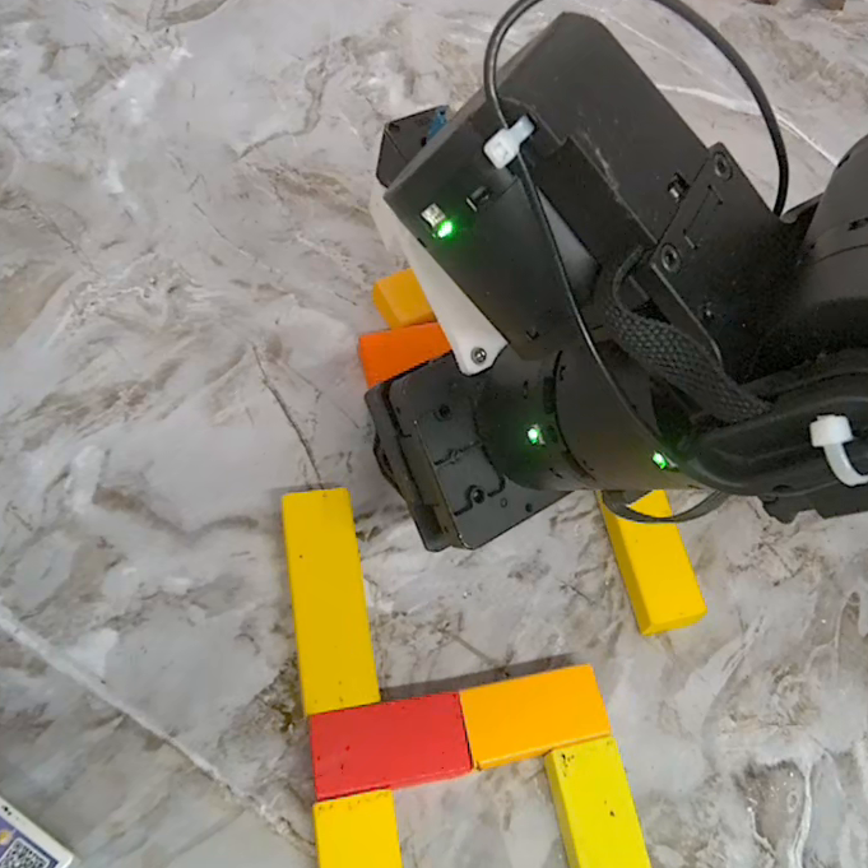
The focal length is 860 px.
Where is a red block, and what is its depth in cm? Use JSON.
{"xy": [381, 746], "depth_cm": 33.3}
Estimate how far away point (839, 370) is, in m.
0.177
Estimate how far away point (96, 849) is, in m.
0.310
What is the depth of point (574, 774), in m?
0.347
